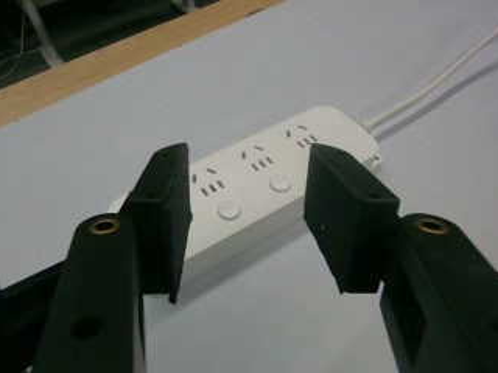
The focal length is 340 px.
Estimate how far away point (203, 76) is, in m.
0.38
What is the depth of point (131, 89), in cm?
36.5
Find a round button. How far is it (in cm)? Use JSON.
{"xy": [229, 207], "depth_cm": 22.6}
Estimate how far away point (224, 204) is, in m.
0.23
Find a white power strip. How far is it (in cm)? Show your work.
Location: (246, 182)
Opposite edges: (239, 142), (286, 225)
Span in pixels = √((286 - 239)² + (225 - 142)²) = 95 px
Actual span ≈ 7.3 cm
Distance from the camera = focal length × actual span / span in pixels = 340 × 7.3 / 95 = 26.1 cm
